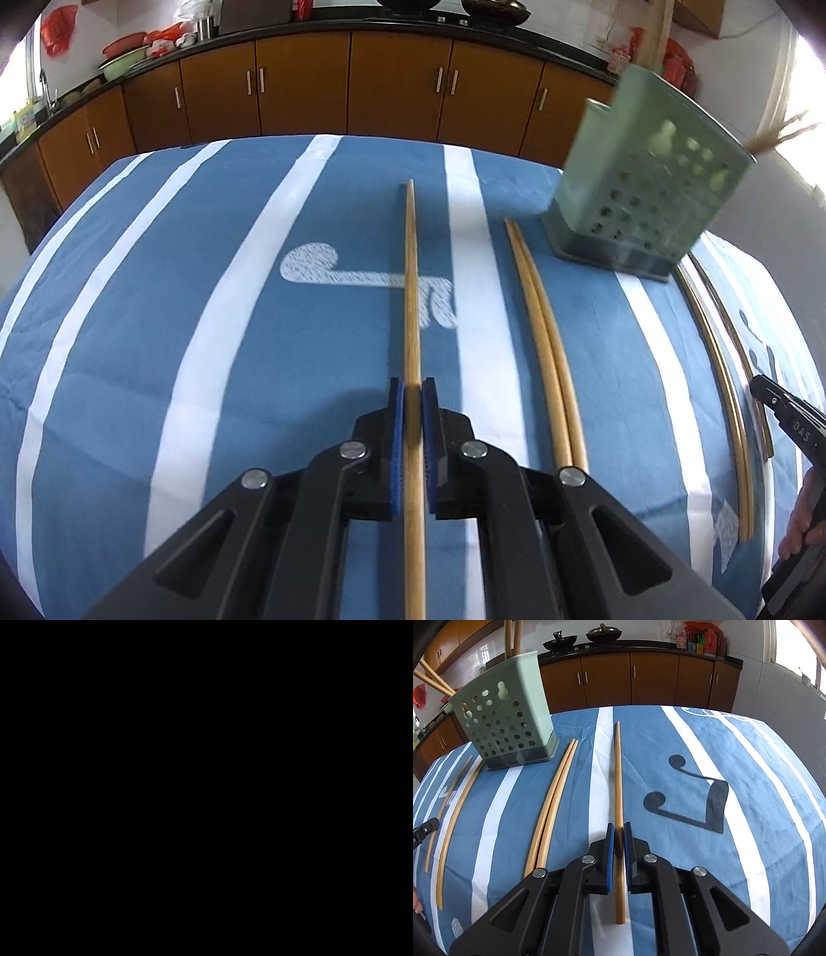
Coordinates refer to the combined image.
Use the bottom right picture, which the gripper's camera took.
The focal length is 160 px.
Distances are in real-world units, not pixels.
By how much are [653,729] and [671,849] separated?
0.19 meters

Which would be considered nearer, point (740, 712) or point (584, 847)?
point (584, 847)

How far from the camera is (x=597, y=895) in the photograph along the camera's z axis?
0.10 meters

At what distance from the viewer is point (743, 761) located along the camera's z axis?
190mm

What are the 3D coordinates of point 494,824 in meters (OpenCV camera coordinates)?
(-0.143, 0.041, 0.137)

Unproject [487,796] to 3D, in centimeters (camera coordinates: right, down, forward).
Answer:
(-18.2, 1.2, 16.4)

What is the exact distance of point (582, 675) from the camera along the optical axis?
1003mm

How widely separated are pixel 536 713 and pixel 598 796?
0.12 metres

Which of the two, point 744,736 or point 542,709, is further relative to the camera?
point 744,736

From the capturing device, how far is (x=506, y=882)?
9.8 centimetres

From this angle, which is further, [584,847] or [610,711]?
[610,711]

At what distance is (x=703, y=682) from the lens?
1.09m

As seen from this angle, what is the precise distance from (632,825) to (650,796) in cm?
3.6

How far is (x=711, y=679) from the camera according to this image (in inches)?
41.93

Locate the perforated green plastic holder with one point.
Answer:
[508,723]

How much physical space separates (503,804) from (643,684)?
4.445 feet

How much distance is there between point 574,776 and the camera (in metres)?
0.18

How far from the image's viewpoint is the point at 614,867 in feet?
0.36
